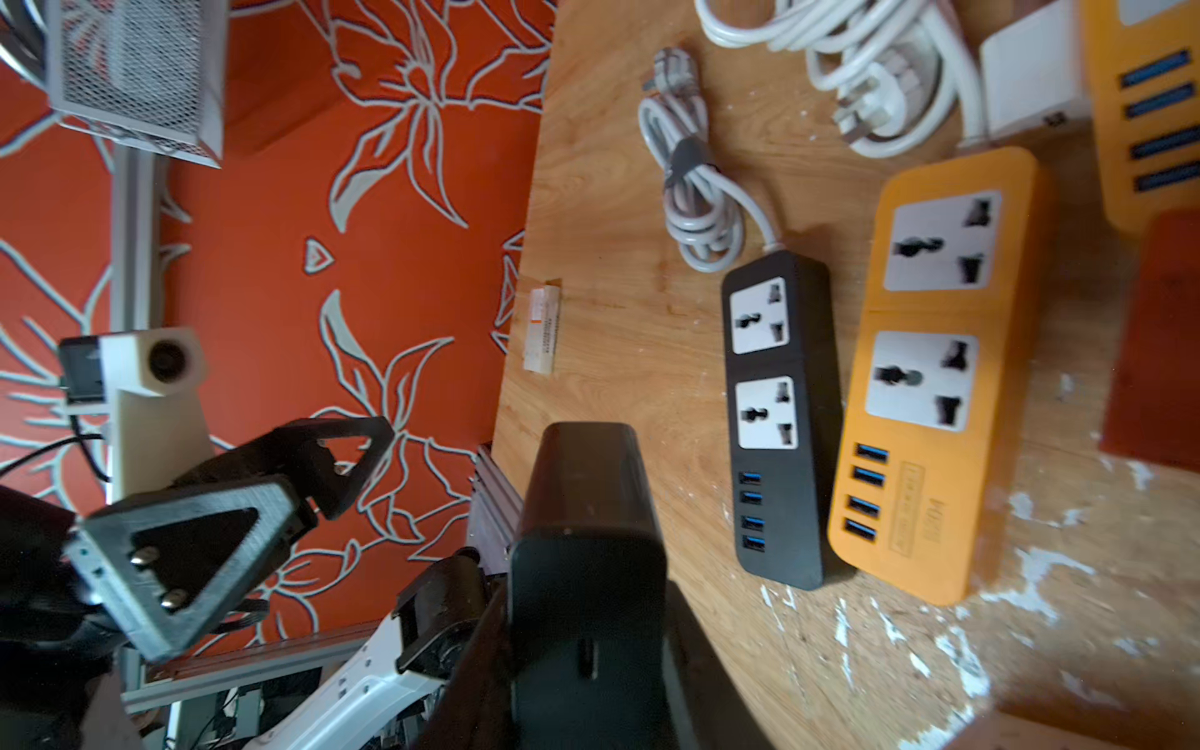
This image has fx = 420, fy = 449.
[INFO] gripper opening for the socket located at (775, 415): 3.2 cm
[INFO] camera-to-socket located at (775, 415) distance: 21.8 cm
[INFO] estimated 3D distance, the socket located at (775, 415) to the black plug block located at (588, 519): 17.6 cm
